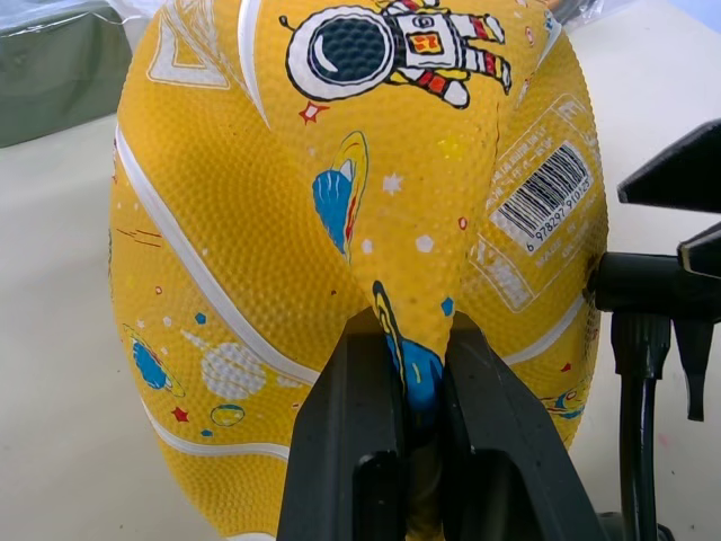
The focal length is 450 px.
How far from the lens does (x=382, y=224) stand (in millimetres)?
66

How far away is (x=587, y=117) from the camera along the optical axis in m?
0.12

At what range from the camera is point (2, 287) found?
0.22 metres

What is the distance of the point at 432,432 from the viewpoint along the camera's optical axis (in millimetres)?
67

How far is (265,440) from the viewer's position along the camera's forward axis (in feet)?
0.39

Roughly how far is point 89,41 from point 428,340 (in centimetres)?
30.5

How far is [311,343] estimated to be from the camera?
10.1 centimetres

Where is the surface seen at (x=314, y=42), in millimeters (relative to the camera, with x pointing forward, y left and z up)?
(78, 8, 40)

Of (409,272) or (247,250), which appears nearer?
(409,272)

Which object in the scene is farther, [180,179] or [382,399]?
[180,179]

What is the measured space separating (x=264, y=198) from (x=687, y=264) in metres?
0.10

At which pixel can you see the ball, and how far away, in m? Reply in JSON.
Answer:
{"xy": [338, 225], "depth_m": 0.071}

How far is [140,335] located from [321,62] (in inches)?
3.12

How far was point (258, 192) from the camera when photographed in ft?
0.32

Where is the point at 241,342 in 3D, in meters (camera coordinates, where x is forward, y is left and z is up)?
(0.102, 0.027, -0.017)

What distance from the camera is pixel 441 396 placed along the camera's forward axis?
66 millimetres

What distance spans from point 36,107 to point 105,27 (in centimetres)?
6.4
